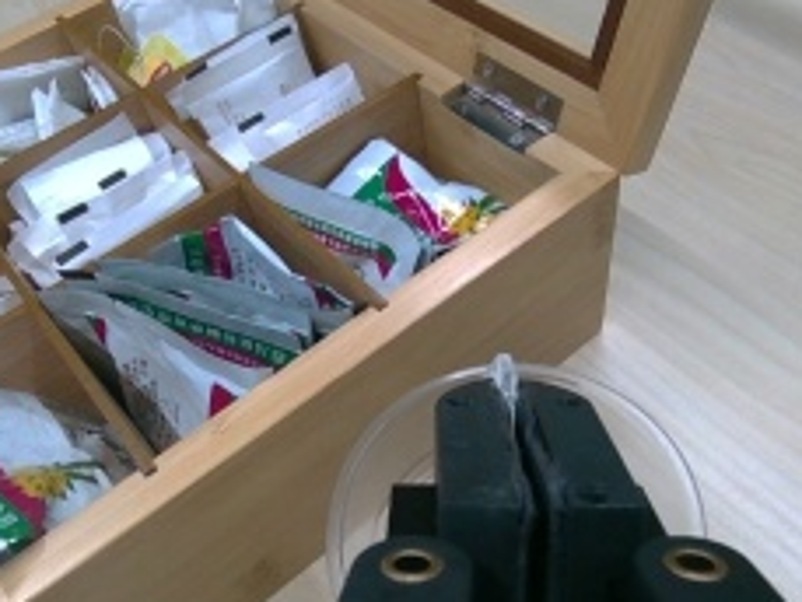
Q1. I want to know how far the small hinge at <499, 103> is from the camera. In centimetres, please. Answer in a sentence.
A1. It's 24.1 cm away.

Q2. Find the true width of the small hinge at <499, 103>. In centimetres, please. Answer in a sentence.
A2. My estimate is 1.8 cm.

